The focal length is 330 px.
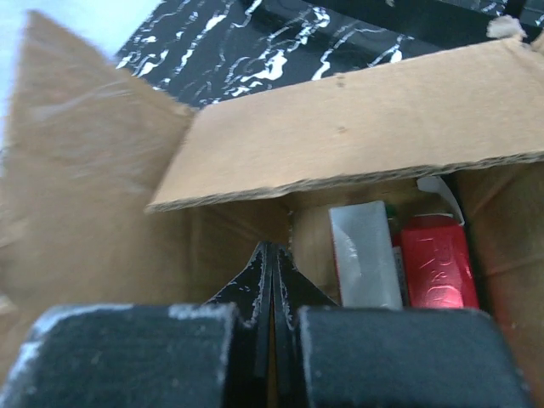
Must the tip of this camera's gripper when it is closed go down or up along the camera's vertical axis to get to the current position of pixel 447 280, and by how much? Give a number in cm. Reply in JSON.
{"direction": "down", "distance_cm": 2.8}

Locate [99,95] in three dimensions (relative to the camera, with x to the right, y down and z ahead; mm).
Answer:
(-65, -42, 123)

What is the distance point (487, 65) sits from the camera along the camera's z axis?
0.382 ft

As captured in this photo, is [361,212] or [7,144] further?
[361,212]

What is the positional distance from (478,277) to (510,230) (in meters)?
0.069

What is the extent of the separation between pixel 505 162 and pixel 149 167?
0.120 meters

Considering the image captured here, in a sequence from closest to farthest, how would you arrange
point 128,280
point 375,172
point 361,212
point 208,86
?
point 375,172 → point 128,280 → point 361,212 → point 208,86

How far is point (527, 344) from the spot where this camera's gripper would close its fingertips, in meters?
0.133

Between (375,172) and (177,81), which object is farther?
(177,81)

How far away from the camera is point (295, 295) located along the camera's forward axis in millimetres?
88

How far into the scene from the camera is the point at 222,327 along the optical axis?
37 mm

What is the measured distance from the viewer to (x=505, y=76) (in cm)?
10.9

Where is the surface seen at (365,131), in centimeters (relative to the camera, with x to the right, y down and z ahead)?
(2.9, -2.5, 10.7)

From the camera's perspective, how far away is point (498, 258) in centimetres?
18.0

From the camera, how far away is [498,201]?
169mm

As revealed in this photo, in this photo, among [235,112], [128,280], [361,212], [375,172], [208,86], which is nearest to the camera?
[375,172]

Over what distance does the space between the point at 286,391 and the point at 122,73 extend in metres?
0.132

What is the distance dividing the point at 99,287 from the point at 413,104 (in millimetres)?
119

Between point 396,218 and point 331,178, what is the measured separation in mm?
189

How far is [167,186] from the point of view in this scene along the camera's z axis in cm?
12.0

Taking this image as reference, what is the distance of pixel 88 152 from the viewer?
4.47 inches

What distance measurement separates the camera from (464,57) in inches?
4.92

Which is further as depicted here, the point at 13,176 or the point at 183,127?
the point at 183,127

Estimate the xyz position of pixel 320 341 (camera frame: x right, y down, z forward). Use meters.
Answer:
(0.004, 0.013, 0.032)

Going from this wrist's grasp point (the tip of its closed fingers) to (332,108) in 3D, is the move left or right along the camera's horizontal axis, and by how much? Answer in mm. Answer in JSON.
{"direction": "right", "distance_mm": 23}

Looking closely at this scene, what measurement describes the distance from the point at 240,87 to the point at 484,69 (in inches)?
12.31

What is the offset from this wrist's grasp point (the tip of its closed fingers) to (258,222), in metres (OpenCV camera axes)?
(-0.009, -0.009, 0.077)
